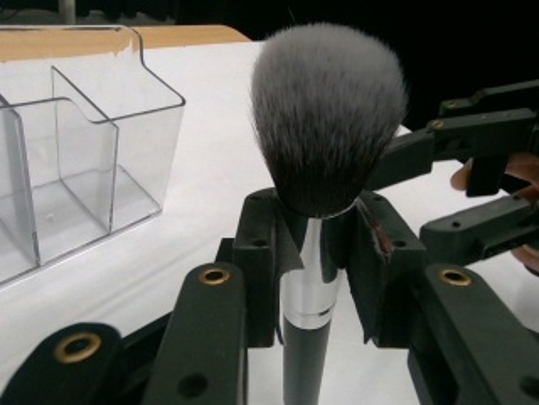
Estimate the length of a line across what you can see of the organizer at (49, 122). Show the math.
Real size: about 12.1 cm
Edges: (52, 27), (52, 262)
Size in the image = 262 - 27 = 235 px
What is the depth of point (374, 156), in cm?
7.5
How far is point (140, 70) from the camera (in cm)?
21.3
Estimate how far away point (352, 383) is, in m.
0.212
